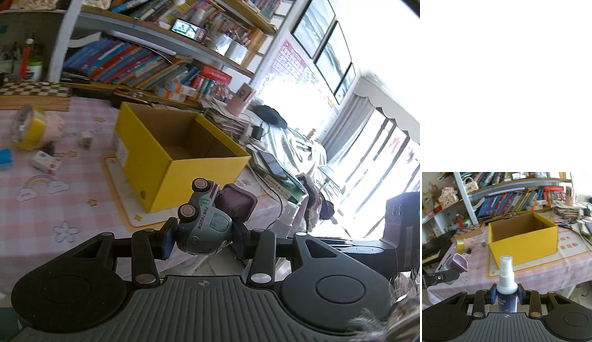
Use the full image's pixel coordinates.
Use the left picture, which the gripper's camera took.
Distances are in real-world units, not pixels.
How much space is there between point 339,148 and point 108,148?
12.732ft

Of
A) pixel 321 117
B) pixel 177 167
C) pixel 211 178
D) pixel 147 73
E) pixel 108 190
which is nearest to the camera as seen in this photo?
pixel 177 167

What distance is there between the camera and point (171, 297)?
5.1 cm

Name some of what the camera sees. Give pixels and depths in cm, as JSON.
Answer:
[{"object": "grey toy truck", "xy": [202, 224], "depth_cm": 12.3}]

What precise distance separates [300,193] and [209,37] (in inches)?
28.73

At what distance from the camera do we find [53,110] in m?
0.420

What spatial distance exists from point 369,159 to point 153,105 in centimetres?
399.2

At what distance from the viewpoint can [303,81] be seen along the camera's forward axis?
5.450 ft

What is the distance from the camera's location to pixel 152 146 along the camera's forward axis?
0.991 ft

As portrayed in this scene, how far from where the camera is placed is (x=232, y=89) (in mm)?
1172

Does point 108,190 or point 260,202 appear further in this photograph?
point 260,202

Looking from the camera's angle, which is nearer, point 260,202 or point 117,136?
point 117,136

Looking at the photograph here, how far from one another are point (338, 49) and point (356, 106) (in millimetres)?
1722

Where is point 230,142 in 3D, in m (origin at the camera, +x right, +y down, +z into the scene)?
(0.066, -0.080, 0.471)

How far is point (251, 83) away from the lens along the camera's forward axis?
0.966 m

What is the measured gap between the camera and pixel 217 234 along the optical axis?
0.122 metres

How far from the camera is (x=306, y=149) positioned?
222.0 cm

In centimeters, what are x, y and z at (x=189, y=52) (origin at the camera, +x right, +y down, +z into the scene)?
(-6.6, -61.7, 84.9)
